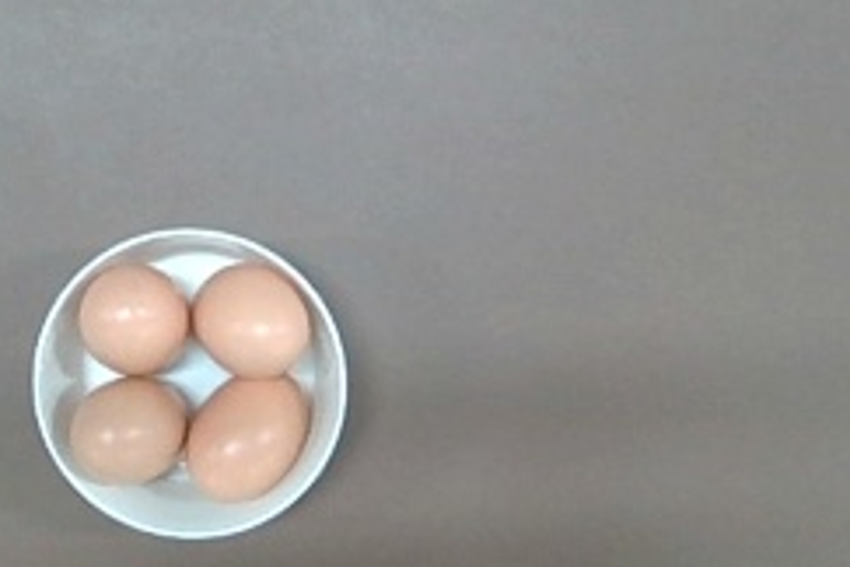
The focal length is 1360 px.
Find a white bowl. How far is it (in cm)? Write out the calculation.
Pixel: (169, 505)
Opposite edges: (36, 383), (344, 383)
Size in the image = 344 - 36 = 308 px
Physical size: about 12.0 cm
Depth = focal length * physical size / size in the image = 1360 * 12.0 / 308 = 53.0 cm
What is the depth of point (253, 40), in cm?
54.2
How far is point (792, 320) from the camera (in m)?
0.55
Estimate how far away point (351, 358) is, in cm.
55.7
